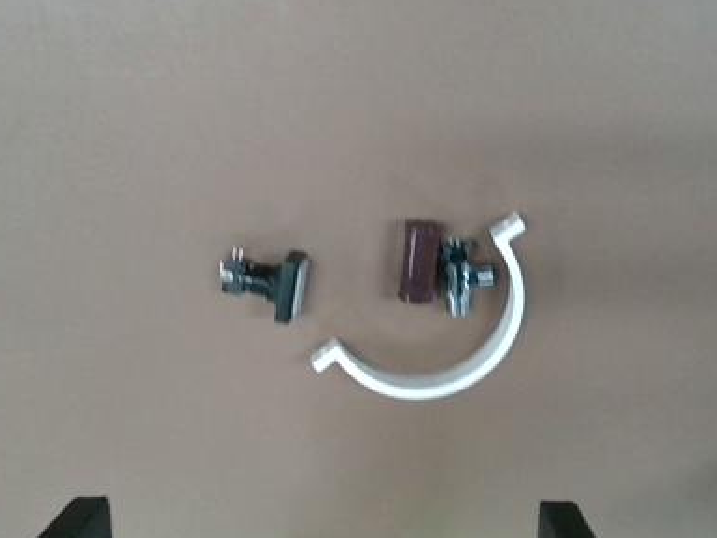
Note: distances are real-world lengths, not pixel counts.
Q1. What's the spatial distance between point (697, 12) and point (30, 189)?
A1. 20.0in

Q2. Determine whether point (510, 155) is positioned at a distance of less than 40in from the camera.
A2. yes

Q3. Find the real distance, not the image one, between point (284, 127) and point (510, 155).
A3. 6.7in

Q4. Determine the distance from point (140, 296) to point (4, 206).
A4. 4.7in

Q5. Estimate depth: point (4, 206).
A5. 21.6in

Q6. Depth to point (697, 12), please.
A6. 20.3in

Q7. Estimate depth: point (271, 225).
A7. 22.0in

